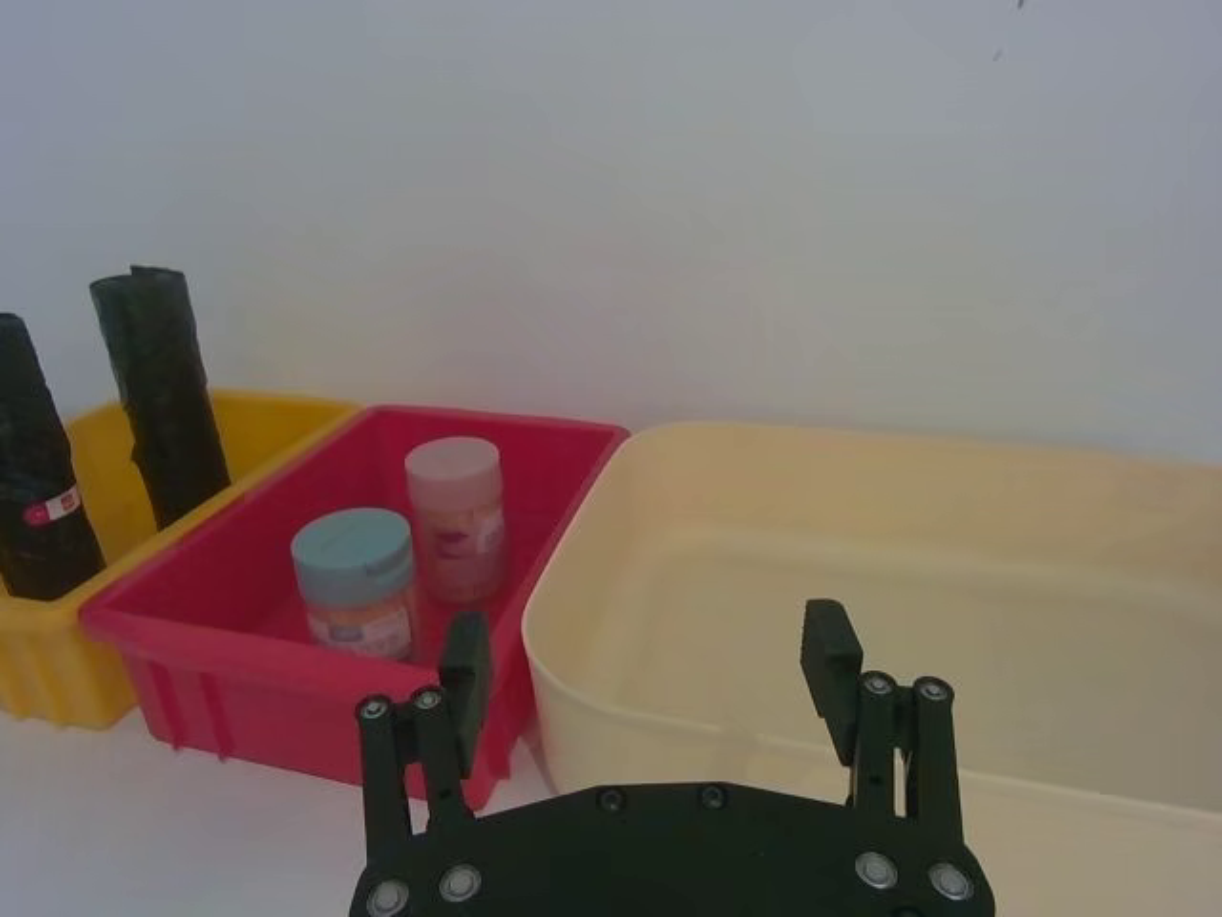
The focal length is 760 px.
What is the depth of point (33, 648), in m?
0.311
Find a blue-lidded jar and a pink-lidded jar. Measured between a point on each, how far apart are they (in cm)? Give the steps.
Blue-lidded jar: at (354, 564), depth ≈ 30.8 cm
Pink-lidded jar: at (455, 486), depth ≈ 38.1 cm
Difference across the image ≈ 4.0 cm
Depth difference = 38.1 − 30.8 = 7.3 cm
Distance = √(difference across the image² + depth difference²) = √(4.0² + 7.3²) = 8.3 cm
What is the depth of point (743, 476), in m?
0.465
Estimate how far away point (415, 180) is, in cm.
50.3
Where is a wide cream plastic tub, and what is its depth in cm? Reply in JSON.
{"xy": [1041, 577], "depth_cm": 43.2}
